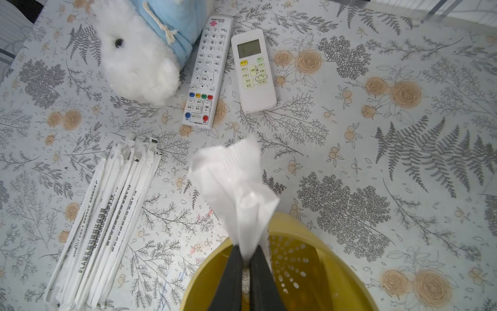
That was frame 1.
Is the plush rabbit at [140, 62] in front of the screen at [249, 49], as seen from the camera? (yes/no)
yes
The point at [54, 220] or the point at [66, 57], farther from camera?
the point at [66, 57]
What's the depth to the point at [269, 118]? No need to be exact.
around 0.27 m
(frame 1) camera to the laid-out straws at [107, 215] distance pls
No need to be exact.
around 0.27 m
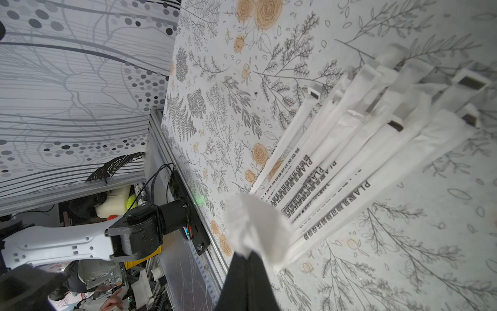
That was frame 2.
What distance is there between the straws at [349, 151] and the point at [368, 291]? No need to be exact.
around 0.13 m
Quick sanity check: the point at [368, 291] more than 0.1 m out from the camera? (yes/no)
yes
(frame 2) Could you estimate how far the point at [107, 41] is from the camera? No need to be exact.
around 0.38 m
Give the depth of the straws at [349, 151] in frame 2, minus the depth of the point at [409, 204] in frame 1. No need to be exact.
-0.08 m
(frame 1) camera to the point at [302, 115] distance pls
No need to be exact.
around 0.27 m
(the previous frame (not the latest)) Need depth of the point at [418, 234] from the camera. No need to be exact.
around 0.22 m
